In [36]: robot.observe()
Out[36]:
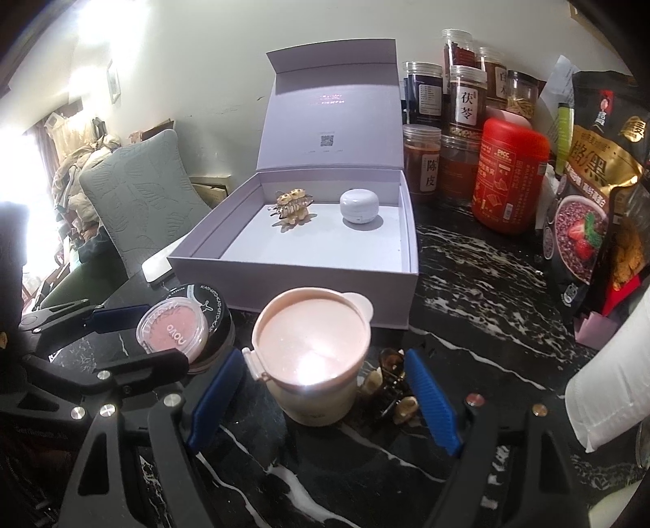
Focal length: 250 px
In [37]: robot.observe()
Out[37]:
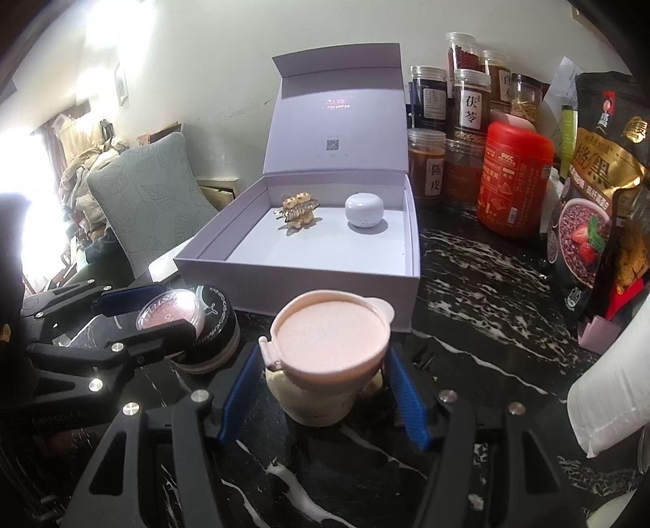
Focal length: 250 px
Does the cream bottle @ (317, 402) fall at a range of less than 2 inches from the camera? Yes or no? no
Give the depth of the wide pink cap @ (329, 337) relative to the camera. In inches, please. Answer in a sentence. Looking through the camera, the wide pink cap @ (329, 337) is about 4.5 inches away.
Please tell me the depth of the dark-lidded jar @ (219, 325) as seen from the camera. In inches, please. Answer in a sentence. In camera coordinates, the dark-lidded jar @ (219, 325) has a depth of 6.2 inches.
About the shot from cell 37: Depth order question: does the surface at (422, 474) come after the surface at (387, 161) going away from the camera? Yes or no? no
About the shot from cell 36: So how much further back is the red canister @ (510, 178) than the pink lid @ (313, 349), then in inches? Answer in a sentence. The camera's distance to the red canister @ (510, 178) is greater than its distance to the pink lid @ (313, 349) by 4.5 inches.
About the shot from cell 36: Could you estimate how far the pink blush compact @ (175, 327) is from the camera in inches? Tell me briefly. The pink blush compact @ (175, 327) sits 5.5 inches from the camera.
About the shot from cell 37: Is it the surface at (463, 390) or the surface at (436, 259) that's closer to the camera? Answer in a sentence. Of the surface at (463, 390) and the surface at (436, 259), the one in front from the camera's view is the surface at (463, 390).
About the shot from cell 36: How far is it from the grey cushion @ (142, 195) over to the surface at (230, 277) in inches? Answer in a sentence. The segment joining the grey cushion @ (142, 195) and the surface at (230, 277) has a length of 31.4 inches.
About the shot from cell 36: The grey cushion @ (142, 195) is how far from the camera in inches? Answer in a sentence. The grey cushion @ (142, 195) has a depth from the camera of 26.8 inches.
